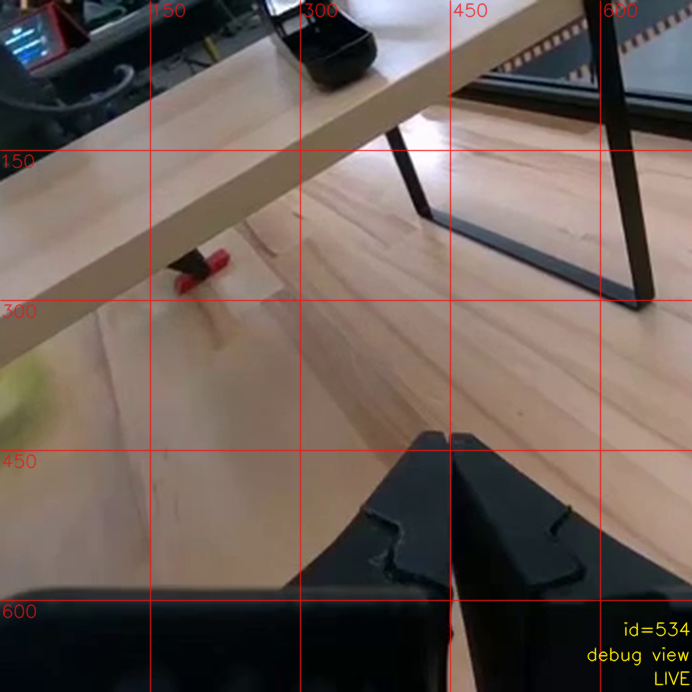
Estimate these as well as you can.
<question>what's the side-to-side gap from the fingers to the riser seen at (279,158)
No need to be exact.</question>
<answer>left: 4 cm</answer>
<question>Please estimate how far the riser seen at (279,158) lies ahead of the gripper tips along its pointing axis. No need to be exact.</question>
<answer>9 cm</answer>
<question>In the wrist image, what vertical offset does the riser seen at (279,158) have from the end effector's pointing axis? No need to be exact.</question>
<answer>up: 5 cm</answer>
